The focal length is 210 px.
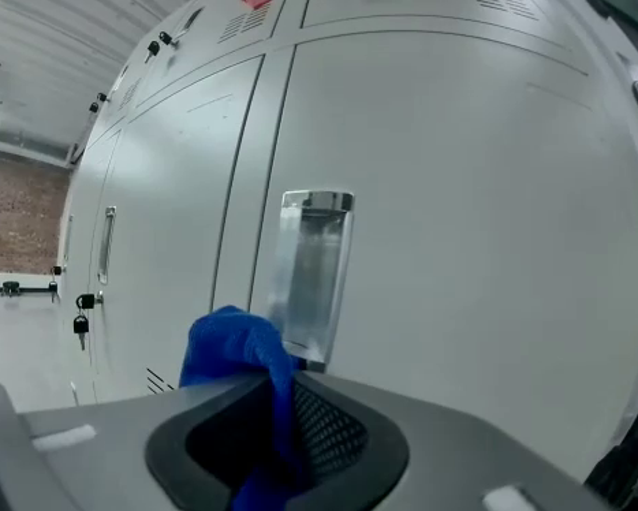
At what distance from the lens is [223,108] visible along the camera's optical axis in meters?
0.151

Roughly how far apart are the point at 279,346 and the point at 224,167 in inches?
5.23

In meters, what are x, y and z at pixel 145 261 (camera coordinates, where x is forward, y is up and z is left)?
(0.160, -0.003, 0.169)

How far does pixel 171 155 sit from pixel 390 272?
8.65 inches

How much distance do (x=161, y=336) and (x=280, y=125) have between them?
7.96 inches

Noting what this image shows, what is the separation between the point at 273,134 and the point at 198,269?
113 millimetres

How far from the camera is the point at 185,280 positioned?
0.463 feet

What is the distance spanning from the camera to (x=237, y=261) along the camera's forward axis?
5.08 inches

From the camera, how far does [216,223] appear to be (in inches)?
5.39

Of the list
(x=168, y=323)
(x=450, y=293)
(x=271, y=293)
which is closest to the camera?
(x=450, y=293)

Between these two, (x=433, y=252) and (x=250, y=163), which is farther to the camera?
(x=250, y=163)

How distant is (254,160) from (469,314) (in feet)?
0.517

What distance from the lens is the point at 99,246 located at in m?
0.201

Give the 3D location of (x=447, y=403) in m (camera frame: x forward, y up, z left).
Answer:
(0.087, -0.075, -0.071)

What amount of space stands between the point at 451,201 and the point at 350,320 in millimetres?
81

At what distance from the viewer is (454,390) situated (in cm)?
8.7

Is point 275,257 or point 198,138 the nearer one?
point 275,257

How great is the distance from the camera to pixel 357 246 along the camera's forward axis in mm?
110

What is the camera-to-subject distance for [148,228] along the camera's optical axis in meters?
0.163

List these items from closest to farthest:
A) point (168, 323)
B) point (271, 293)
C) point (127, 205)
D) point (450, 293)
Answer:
1. point (450, 293)
2. point (271, 293)
3. point (168, 323)
4. point (127, 205)

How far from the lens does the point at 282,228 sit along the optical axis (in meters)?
0.123

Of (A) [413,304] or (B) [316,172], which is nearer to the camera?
(A) [413,304]

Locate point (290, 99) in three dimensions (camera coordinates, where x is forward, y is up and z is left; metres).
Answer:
(0.132, 0.115, 0.017)
